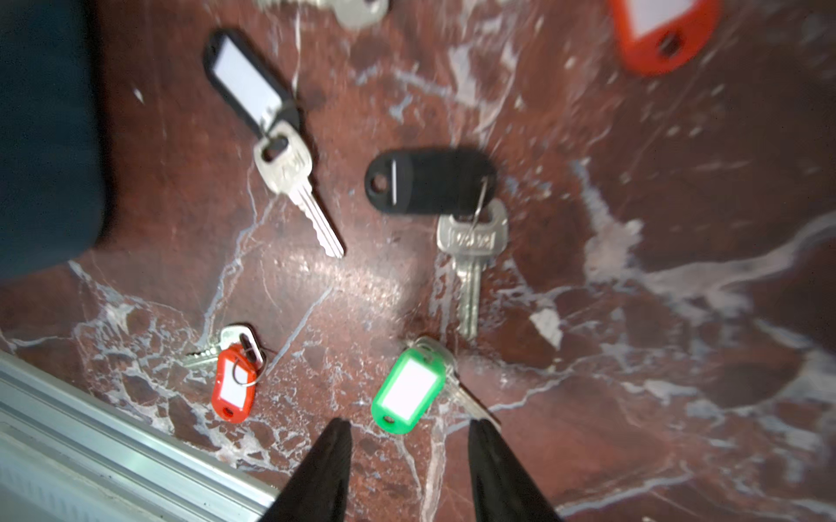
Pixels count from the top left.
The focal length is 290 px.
1. How far ahead, along the approach direction, is the green tag at (413,385) from the gripper fingers? In centimeters, please. A rough figure will do.
2
2. How much higher or lower than the tool line is the black-tag key at (433,180), as seen by the wrist camera? In centimeters, please. A rough figure will do. Use signs: + is down.
-7
3. How far forward, along the gripper's axis, is the black-tag key at (433,180) from the tips of the jaws? In centimeters, please. A rough figure will do.
4
